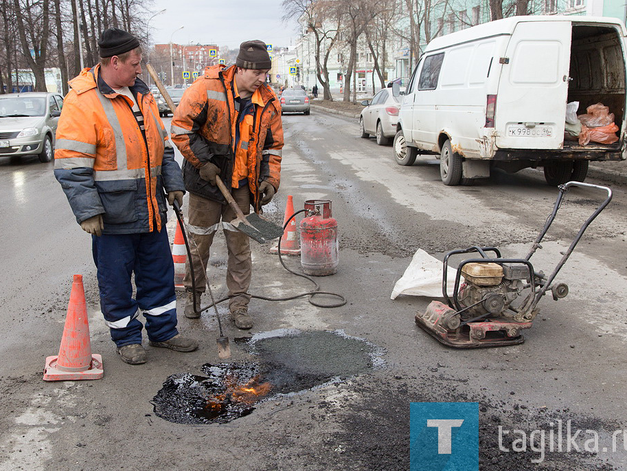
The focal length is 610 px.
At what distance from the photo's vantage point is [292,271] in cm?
564

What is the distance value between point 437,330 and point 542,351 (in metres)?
0.67

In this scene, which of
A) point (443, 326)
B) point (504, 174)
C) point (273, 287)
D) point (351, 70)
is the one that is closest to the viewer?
point (443, 326)

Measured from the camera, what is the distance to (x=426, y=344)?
4.11 m

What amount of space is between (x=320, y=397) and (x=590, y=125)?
8.06m

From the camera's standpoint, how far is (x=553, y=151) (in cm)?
898

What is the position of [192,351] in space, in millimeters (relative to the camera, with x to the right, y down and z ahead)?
(-800, 764, 4031)

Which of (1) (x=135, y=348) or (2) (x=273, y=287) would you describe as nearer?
(1) (x=135, y=348)

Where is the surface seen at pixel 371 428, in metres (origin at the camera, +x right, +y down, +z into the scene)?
(0.29, 0.96, 3.07)

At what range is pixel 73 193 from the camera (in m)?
3.46

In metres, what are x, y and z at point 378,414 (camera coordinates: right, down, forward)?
(0.34, 0.94, 3.19)

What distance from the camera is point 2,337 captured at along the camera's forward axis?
4.30m

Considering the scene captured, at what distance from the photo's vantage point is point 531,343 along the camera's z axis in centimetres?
411

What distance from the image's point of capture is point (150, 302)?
4.00 meters

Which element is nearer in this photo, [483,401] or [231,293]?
[483,401]

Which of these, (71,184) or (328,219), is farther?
(328,219)

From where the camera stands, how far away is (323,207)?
557 centimetres

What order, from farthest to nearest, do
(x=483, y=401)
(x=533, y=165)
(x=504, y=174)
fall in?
(x=504, y=174), (x=533, y=165), (x=483, y=401)

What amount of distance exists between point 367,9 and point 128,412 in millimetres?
37471

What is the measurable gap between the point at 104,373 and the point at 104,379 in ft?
0.31

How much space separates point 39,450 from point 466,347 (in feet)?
8.40

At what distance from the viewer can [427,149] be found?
37.6 ft

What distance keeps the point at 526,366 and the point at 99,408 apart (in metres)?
2.51
